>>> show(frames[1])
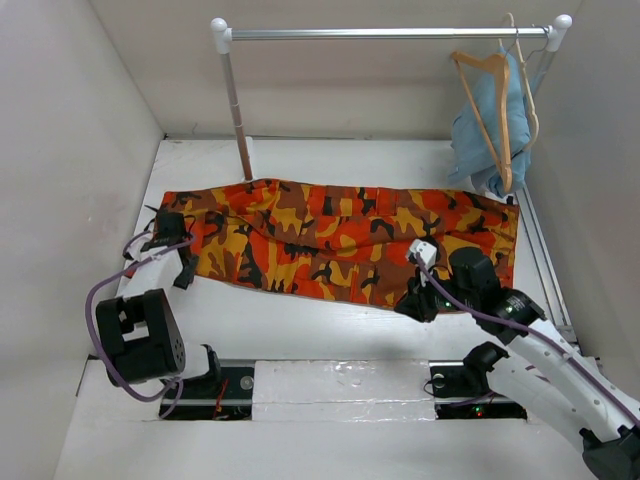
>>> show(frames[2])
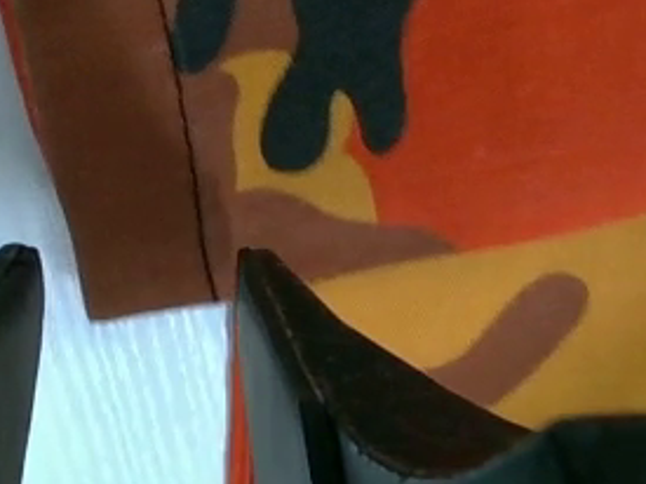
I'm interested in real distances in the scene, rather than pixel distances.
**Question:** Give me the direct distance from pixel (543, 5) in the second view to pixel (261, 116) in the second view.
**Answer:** 5.0 cm

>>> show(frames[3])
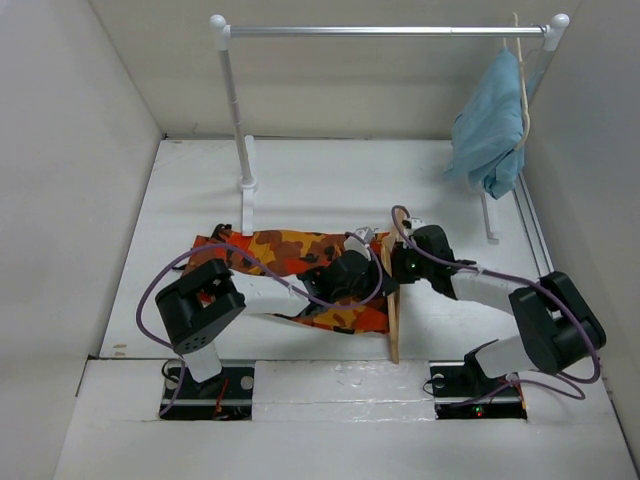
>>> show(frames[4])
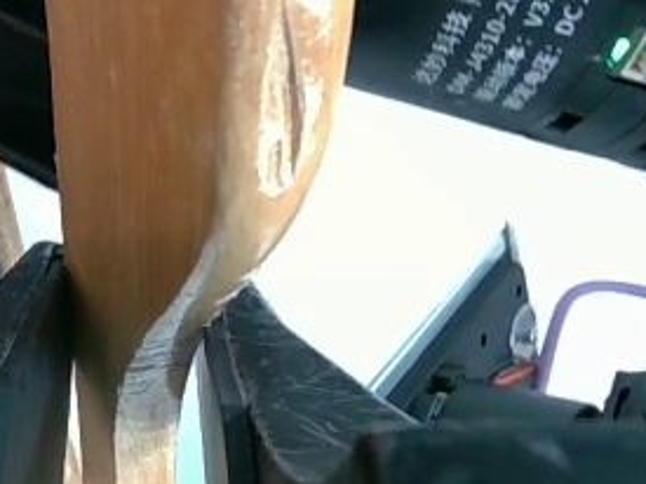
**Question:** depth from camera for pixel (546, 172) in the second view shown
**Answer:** 17.0 cm

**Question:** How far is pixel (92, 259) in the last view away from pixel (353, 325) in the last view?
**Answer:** 23.9 cm

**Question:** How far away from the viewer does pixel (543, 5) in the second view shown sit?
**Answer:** 15.7 cm

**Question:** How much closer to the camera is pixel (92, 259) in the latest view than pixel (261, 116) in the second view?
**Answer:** 3.7 cm

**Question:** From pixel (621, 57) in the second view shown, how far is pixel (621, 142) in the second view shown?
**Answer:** 1.5 cm

